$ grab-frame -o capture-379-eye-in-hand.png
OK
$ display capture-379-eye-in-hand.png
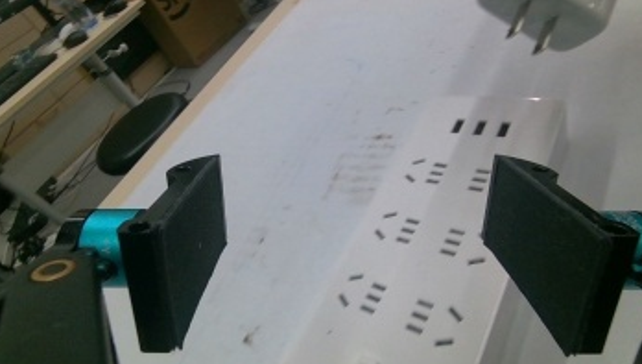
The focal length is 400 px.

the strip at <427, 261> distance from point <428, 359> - 4.8 centimeters
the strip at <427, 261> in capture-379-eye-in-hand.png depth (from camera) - 20.3 centimeters
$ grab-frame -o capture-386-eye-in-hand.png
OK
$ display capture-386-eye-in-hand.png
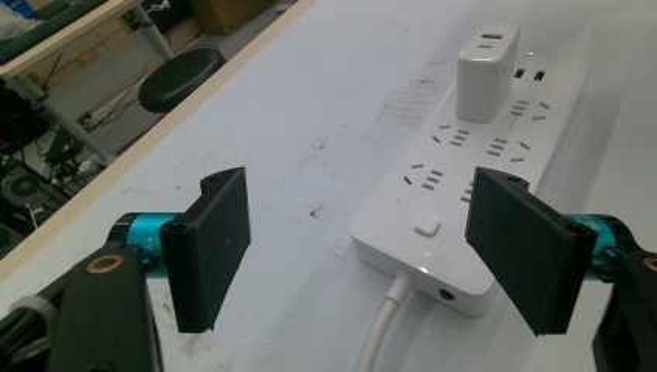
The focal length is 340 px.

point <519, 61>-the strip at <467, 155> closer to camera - the strip at <467, 155>
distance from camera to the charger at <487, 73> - 21.3 centimeters
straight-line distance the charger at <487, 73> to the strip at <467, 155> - 5.3 centimeters
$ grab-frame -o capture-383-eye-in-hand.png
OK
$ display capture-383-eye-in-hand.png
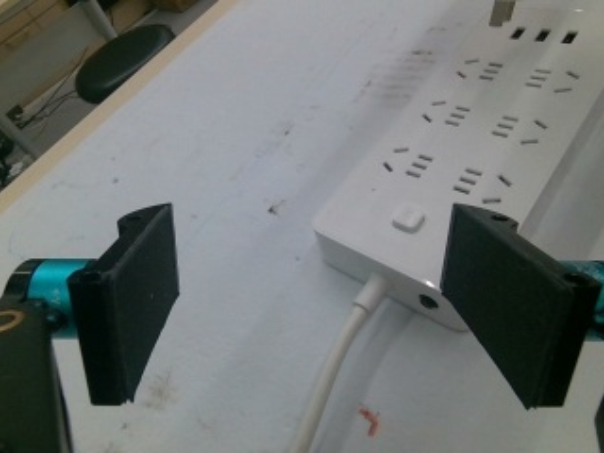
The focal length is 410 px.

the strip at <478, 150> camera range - 21.4 centimeters
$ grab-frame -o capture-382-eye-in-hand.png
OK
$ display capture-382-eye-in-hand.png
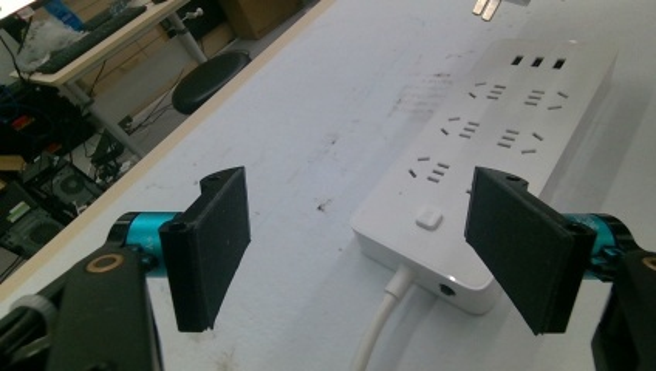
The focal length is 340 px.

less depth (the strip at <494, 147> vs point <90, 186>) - the strip at <494, 147>
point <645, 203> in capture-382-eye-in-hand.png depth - 18.6 centimeters
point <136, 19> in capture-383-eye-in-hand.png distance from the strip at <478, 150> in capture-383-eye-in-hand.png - 278.2 centimeters
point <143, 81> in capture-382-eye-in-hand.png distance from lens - 172.5 centimeters
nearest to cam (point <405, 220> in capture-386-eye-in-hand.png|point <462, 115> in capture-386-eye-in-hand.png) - point <405, 220> in capture-386-eye-in-hand.png
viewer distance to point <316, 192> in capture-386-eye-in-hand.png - 27.9 centimeters
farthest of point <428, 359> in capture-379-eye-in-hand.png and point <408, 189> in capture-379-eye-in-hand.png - point <408, 189> in capture-379-eye-in-hand.png
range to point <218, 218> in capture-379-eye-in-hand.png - 10.7 centimeters
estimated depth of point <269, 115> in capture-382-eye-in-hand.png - 38.4 centimeters
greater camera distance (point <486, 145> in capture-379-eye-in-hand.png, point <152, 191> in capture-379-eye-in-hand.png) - point <152, 191> in capture-379-eye-in-hand.png
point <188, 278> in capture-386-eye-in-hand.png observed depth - 7.4 centimeters
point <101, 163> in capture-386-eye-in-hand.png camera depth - 158.7 centimeters
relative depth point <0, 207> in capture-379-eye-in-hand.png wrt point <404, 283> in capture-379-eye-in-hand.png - 196.3 centimeters
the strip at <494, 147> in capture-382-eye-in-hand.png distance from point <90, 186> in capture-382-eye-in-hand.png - 159.4 centimeters
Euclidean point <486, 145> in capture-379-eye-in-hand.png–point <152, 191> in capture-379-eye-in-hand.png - 32.9 centimeters
